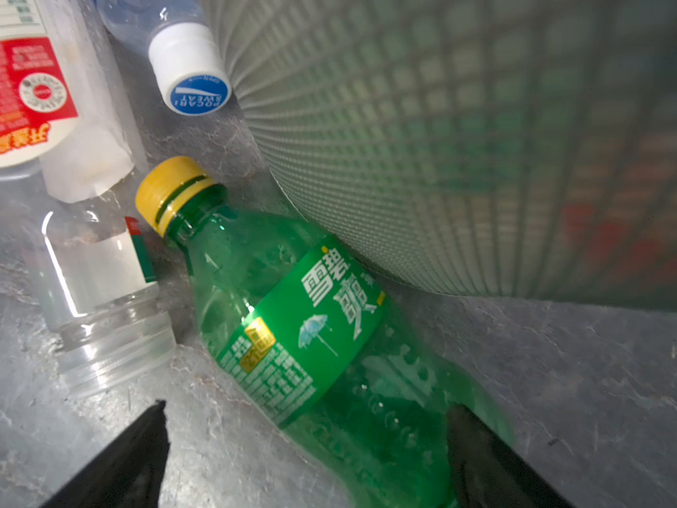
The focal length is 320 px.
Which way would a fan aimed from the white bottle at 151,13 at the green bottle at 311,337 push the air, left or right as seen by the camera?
right
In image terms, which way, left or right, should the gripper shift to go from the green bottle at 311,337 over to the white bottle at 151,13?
left
